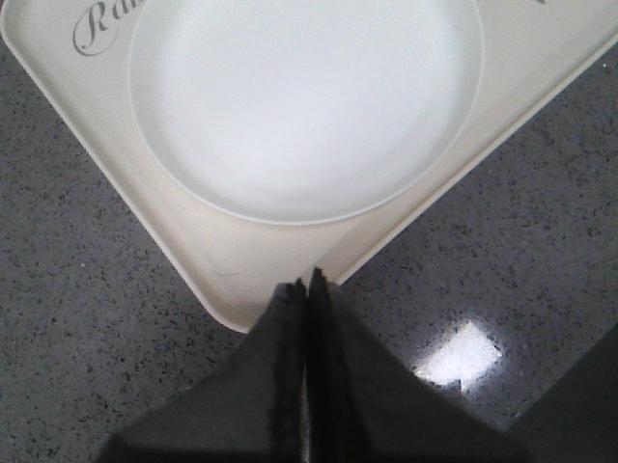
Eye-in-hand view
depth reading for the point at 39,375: 242 millimeters
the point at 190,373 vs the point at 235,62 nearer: The point at 190,373
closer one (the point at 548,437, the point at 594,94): The point at 548,437
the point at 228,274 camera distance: 241 millimeters
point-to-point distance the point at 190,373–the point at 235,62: 171 millimeters
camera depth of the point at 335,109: 258 millimeters
